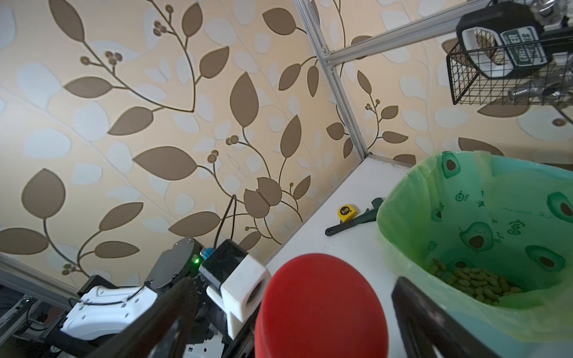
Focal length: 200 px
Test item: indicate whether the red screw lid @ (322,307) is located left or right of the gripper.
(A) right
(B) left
A
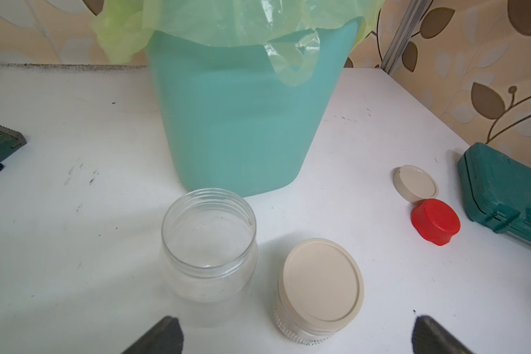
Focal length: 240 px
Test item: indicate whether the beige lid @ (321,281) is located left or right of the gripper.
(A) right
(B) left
A
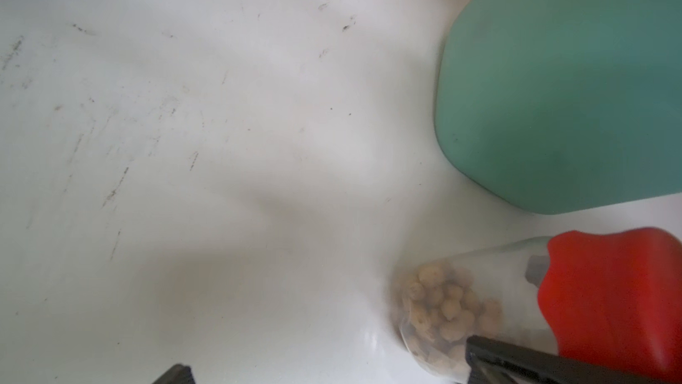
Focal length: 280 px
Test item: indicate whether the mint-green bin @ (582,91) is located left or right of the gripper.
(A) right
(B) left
A
